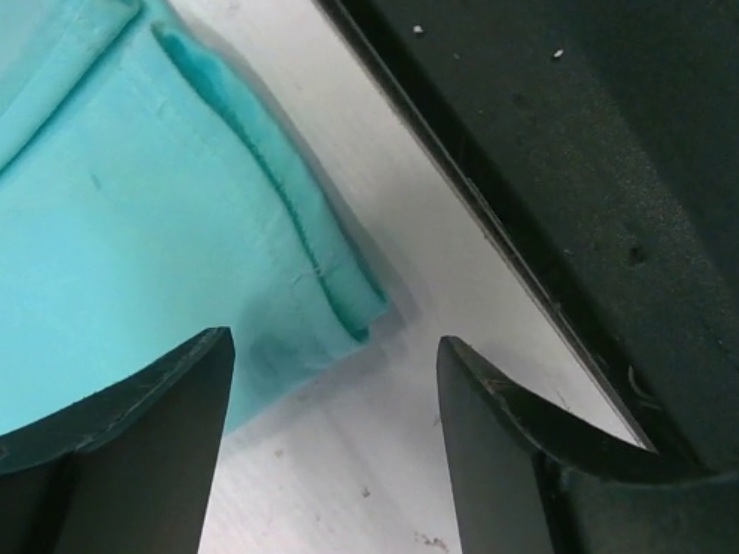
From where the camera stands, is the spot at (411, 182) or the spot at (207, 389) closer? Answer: spot at (207, 389)
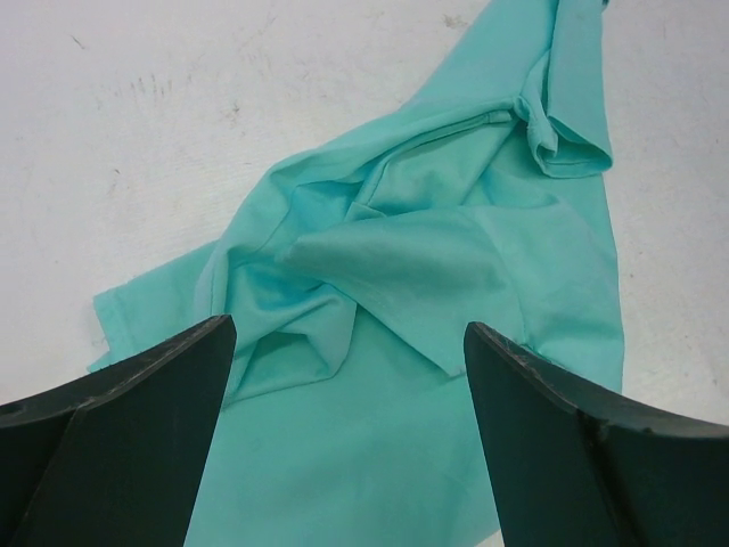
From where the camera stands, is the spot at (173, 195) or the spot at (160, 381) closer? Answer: spot at (160, 381)
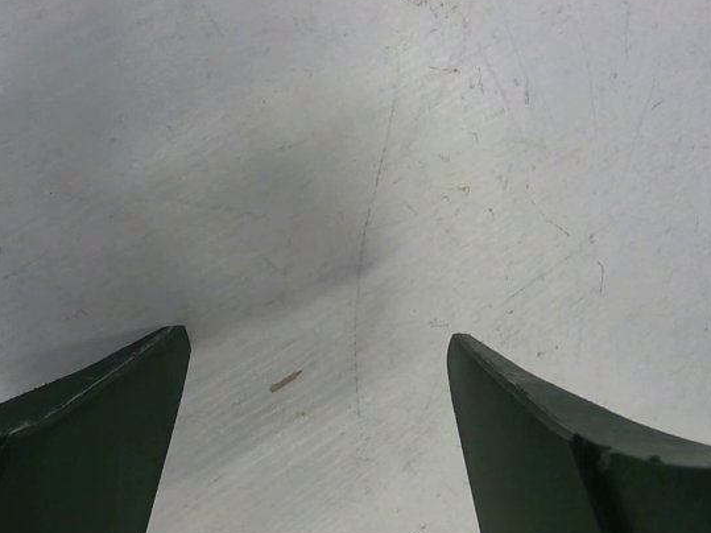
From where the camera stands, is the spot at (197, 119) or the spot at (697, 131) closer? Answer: spot at (197, 119)
